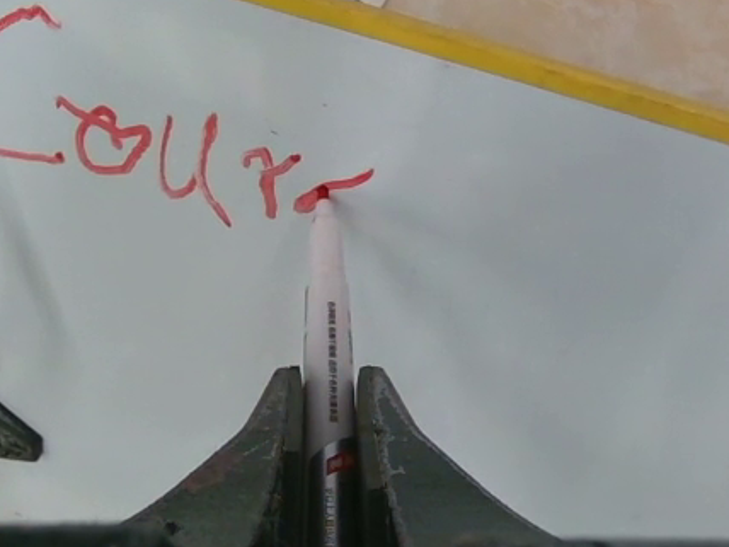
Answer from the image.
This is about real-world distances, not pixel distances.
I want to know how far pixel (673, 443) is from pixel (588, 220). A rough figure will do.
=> Roughly 0.08 m.
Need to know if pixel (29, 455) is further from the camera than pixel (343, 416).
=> yes
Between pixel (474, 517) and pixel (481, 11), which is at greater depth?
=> The farther one is pixel (481, 11).
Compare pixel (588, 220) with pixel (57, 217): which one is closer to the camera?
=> Looks like pixel (588, 220).
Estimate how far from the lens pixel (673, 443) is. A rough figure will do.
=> 0.22 m from the camera.
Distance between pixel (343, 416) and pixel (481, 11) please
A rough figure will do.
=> 0.35 m
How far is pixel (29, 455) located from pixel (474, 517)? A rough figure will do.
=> About 0.25 m, straight-line.
